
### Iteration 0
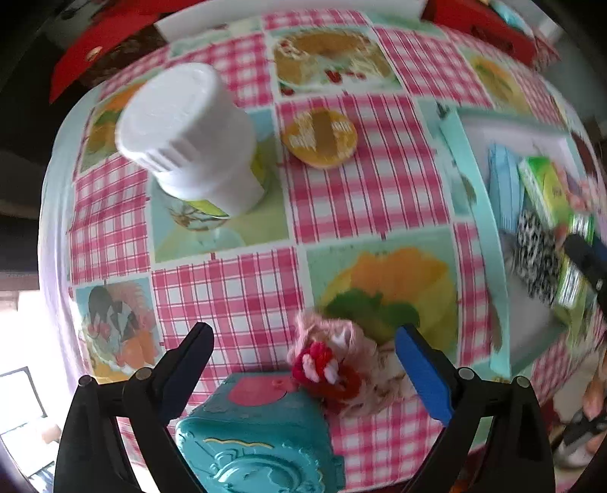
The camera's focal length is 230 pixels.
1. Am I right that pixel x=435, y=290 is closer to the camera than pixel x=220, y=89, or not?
Nope
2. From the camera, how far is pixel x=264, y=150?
Estimated at 6.4 in.
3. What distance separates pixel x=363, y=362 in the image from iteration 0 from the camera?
5.1 in from the camera.
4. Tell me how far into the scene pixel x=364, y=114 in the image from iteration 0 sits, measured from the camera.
The depth is 6.3 in.

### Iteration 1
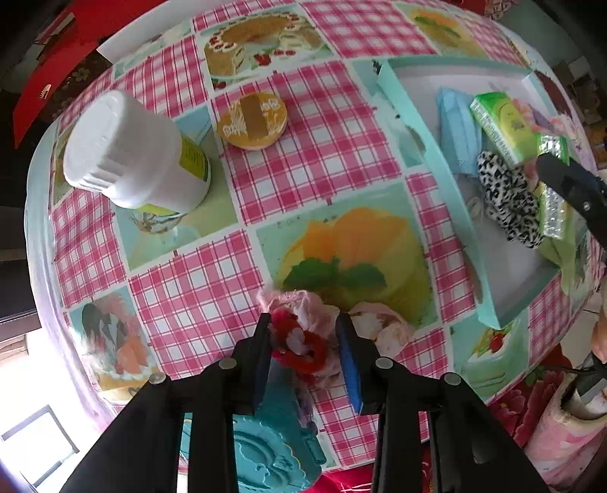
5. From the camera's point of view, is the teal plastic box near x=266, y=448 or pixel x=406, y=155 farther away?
It's pixel x=406, y=155.
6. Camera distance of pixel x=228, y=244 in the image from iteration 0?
Pixel x=228, y=244 in the image from iteration 0 sits about 6.3 in away.

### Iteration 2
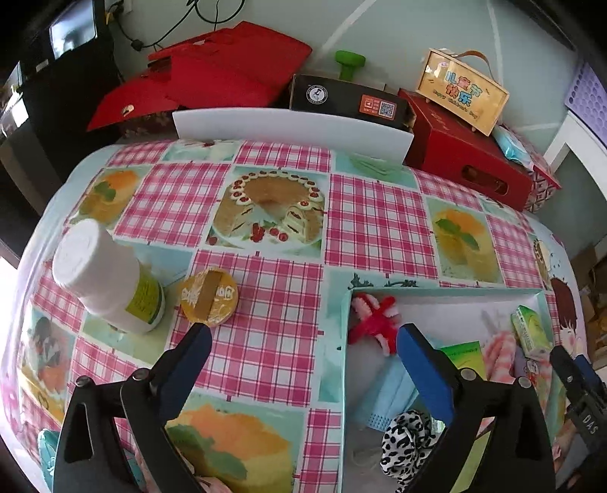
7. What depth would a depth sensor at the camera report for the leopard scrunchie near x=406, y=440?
It's 4.1 in away.
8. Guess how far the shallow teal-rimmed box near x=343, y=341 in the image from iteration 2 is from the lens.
Estimated at 5.8 in.
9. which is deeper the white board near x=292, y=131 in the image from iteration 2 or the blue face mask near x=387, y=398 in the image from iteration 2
The white board is deeper.

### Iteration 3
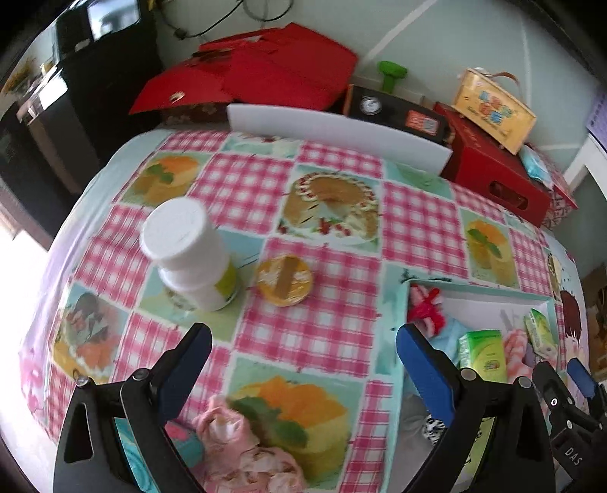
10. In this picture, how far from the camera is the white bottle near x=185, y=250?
About 4.8 in from the camera.

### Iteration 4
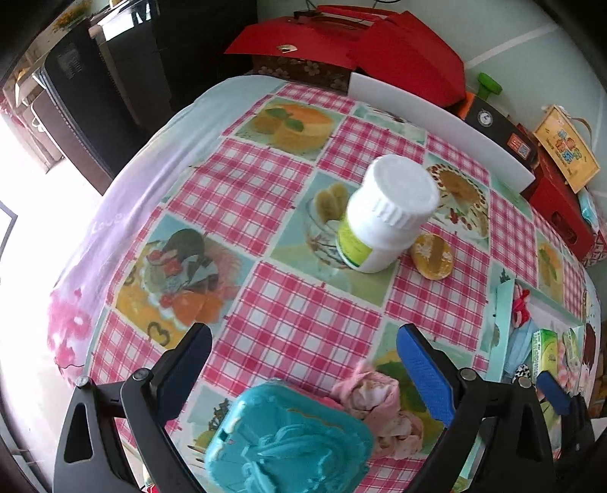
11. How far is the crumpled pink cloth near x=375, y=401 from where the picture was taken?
The camera is 6.1 in from the crumpled pink cloth near x=375, y=401.
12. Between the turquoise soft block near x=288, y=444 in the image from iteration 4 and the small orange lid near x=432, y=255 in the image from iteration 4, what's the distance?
About 7.9 in, straight-line.
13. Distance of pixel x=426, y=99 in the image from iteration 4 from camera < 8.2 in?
Nope
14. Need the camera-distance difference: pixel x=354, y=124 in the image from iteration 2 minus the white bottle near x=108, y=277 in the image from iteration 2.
7.5 in behind.
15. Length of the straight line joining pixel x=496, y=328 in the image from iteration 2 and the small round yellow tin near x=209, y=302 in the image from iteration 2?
Close to 11.5 in.
